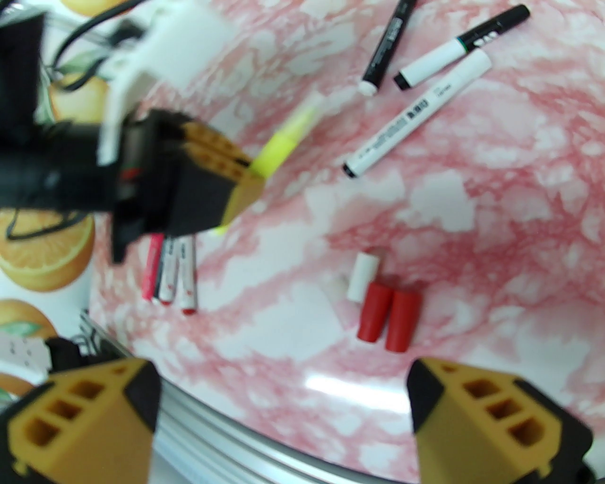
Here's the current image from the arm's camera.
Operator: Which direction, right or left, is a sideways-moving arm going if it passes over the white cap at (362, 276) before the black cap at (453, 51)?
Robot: right
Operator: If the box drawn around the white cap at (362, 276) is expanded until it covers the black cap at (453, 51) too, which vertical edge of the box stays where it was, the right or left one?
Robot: left
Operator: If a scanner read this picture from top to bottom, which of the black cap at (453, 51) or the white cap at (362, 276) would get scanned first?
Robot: the black cap
